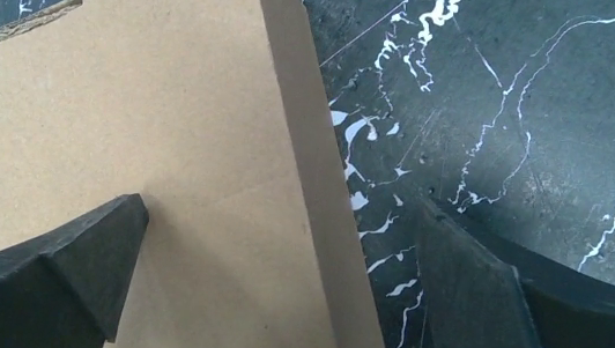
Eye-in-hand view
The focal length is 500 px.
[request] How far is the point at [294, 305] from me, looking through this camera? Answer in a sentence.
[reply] From where the picture was taken, the point at [294, 305] is about 0.136 m away.
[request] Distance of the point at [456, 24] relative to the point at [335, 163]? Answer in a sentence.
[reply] The vector from the point at [335, 163] to the point at [456, 24] has a length of 0.069 m.
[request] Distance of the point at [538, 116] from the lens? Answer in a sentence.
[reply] The camera sees the point at [538, 116] at a depth of 0.176 m.
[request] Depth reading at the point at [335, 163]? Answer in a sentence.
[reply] Along the camera's viewing axis, the point at [335, 163] is 0.186 m out.
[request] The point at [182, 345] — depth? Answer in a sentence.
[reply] The depth of the point at [182, 345] is 0.145 m.
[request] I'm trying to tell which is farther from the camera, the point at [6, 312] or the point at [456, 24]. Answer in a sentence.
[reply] Comparing how far the point at [6, 312] and the point at [456, 24] are from the camera, the farther is the point at [456, 24].
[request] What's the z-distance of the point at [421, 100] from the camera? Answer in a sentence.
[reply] From the look of it, the point at [421, 100] is 0.188 m from the camera.
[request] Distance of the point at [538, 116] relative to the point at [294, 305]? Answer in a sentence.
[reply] The segment joining the point at [294, 305] and the point at [538, 116] has a length of 0.109 m.
